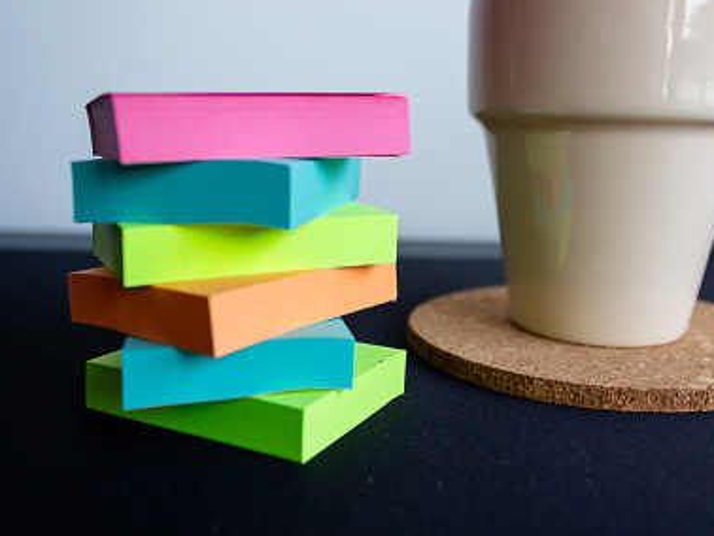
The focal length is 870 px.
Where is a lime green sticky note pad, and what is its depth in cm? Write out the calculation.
Pixel: (269, 412)
Endpoints: (91, 408), (401, 393)
Size in pixels = √((401 - 91)² + (408 - 393)²) = 310 px
Actual size ≈ 6.2 cm
Depth = focal length × actual size / size in pixels = 870 × 6.2 / 310 = 17.4 cm
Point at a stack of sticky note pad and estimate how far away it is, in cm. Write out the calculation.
Pixel: (238, 265)
Endpoints: (223, 95), (257, 450)
Size in pixels = √((257 - 223)² + (450 - 95)²) = 357 px
Actual size ≈ 7.2 cm
Depth = focal length × actual size / size in pixels = 870 × 7.2 / 357 = 17.5 cm
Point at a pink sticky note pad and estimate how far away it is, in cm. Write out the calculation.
Pixel: (246, 125)
Endpoints: (91, 129), (405, 125)
Size in pixels = √((405 - 91)² + (129 - 125)²) = 314 px
Actual size ≈ 6.4 cm
Depth = focal length × actual size / size in pixels = 870 × 6.4 / 314 = 17.7 cm
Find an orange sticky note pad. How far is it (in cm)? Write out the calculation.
Pixel: (227, 306)
Endpoints: (72, 314), (397, 291)
Size in pixels = √((397 - 72)² + (314 - 291)²) = 326 px
Actual size ≈ 6.6 cm
Depth = focal length × actual size / size in pixels = 870 × 6.6 / 326 = 17.6 cm
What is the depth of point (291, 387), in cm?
17.5
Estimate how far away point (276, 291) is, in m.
0.177
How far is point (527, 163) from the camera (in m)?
0.230
